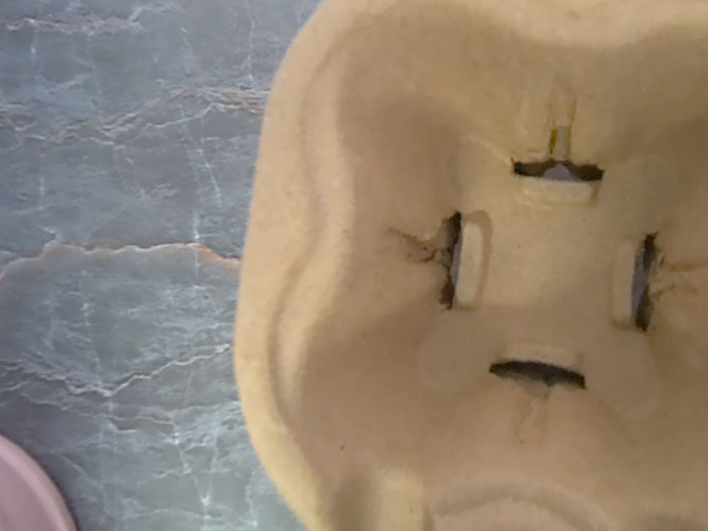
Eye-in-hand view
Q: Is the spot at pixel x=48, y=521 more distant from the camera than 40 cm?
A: No
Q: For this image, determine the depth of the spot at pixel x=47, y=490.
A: That's 18.3 cm.
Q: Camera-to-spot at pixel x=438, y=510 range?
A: Maybe 9.1 cm.
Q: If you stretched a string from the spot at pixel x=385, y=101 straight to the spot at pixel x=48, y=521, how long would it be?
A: Roughly 14.0 cm.
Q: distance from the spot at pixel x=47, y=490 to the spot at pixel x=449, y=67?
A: ~15.2 cm
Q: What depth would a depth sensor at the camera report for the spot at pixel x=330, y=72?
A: About 10.5 cm from the camera.
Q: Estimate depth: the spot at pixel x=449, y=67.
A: Estimated at 11.3 cm.
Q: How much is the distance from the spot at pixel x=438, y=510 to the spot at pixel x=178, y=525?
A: Best guess: 10.5 cm.
